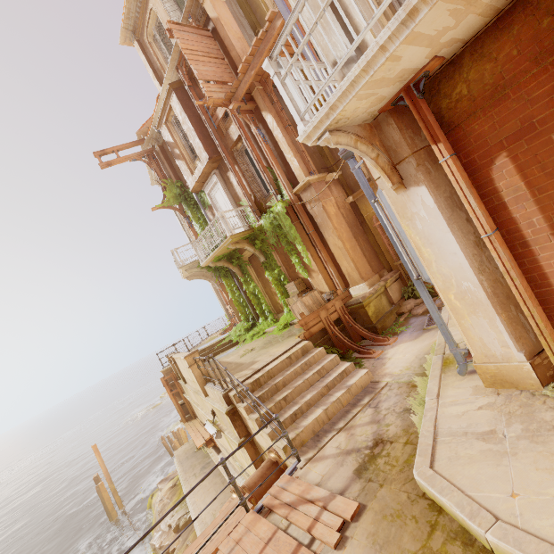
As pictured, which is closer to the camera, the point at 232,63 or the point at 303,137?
the point at 303,137

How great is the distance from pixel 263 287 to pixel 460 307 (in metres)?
11.1

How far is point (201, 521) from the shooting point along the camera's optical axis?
10.6 meters

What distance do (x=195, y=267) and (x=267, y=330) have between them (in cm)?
599

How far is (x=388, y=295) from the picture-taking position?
1034 centimetres

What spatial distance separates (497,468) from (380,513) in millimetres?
1458

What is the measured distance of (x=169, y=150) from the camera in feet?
54.4

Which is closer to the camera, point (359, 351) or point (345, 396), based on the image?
point (345, 396)

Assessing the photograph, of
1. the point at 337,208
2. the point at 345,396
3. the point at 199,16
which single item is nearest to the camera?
the point at 345,396

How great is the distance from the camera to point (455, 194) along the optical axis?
3.98 meters

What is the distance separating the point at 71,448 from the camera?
60686 mm

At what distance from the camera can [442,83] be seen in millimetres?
3679

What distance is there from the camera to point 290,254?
11882mm

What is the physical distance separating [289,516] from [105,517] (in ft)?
94.6

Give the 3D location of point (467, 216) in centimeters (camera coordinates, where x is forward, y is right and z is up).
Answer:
(397, 265, 85)

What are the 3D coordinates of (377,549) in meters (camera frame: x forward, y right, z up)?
(3.16, 1.11, -3.00)

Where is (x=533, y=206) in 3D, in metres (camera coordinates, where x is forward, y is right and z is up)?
(3.49, 3.14, 0.87)

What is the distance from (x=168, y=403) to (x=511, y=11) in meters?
58.6

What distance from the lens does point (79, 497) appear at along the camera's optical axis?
101 feet

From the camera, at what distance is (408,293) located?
33.7 feet

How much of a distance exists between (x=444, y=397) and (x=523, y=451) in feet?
4.92

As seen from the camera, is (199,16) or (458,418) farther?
(199,16)

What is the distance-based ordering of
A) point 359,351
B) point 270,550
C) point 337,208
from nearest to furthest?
1. point 270,550
2. point 359,351
3. point 337,208
